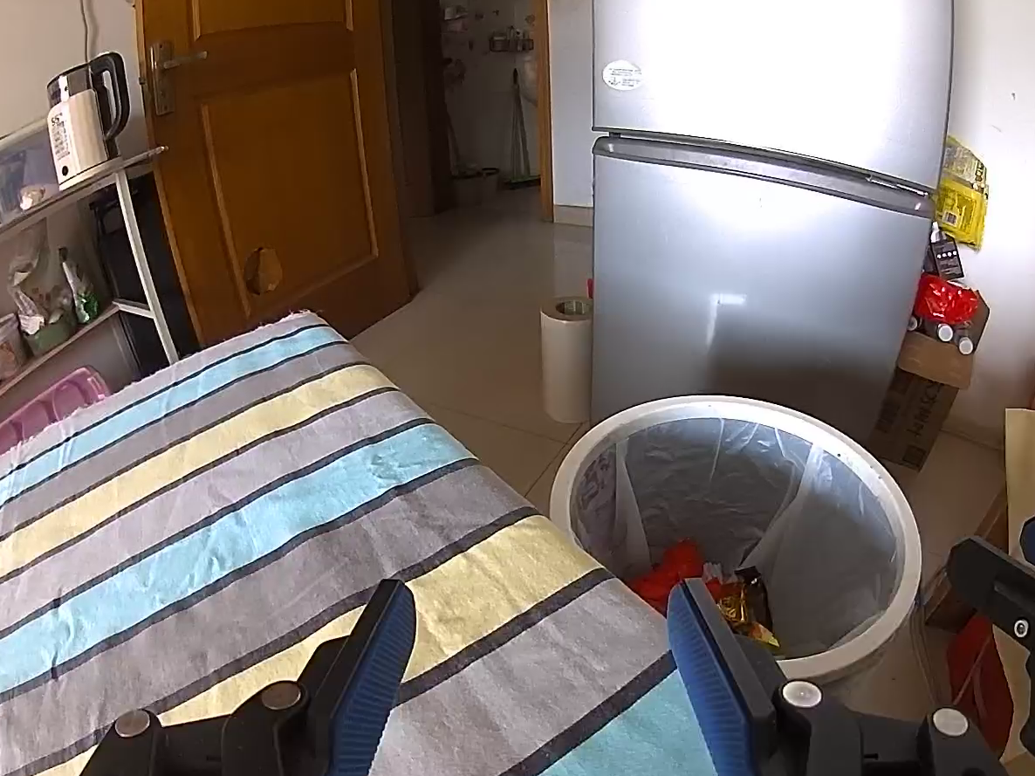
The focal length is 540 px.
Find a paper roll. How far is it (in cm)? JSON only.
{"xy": [563, 317], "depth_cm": 104.3}
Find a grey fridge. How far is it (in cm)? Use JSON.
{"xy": [718, 100], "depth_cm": 55.4}
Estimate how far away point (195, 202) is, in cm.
95.3
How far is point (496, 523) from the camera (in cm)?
25.6
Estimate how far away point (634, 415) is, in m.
0.396
